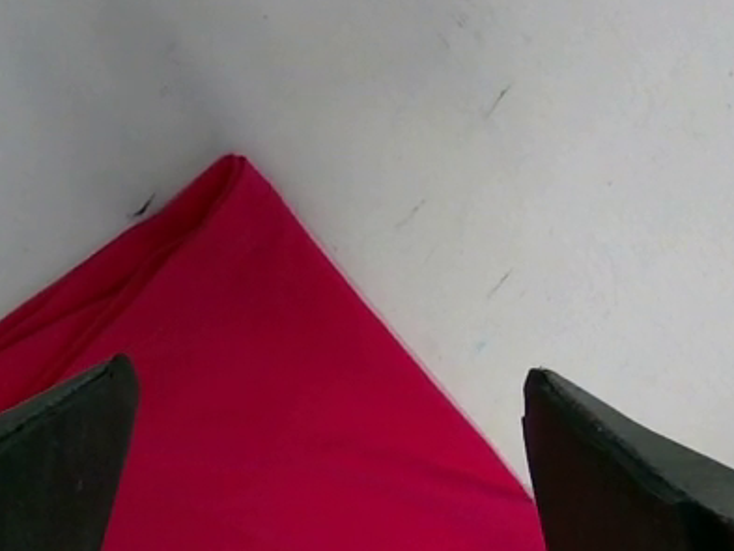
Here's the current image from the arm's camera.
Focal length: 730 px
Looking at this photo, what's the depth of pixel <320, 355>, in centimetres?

30.8 cm

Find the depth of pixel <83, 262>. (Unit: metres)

0.250 m

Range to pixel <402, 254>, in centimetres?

30.7 cm

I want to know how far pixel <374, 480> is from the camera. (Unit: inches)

14.0 in

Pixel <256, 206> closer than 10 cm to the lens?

nope

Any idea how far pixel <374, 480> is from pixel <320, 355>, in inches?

3.4 in

